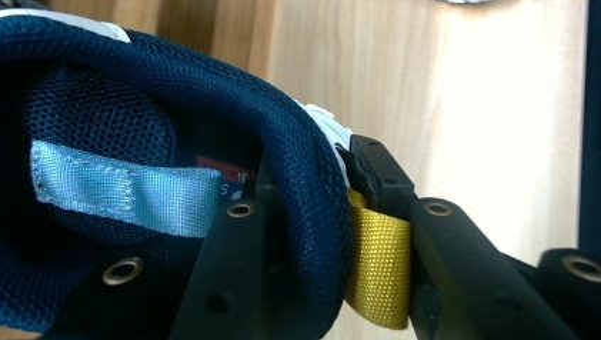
Q: Check: the spot at (316,40) nearer than 0.3 meters to camera?
A: no
Q: If you measured straight from the spot at (438,126) to the spot at (574,73) with a ruler, what would you get? I need it in m.
A: 0.126 meters
Q: Can you tell me which is farther away, the spot at (556,155) or the spot at (236,26)?
A: the spot at (236,26)
Q: How much more distant from the viewpoint is the spot at (438,126) than the spot at (177,189)? I need it in m.
A: 0.214 meters
Q: Distance of the spot at (583,125) from the lens? I need it in m.
A: 0.282 meters
